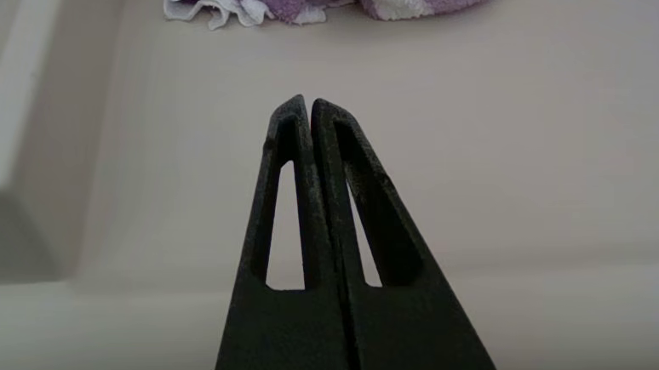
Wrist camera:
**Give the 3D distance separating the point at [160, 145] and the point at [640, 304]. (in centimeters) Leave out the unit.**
19

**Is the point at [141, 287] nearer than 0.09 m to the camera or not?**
nope

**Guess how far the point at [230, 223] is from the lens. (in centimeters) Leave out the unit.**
21

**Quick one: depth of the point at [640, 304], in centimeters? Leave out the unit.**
21

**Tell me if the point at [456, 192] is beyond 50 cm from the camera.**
nope

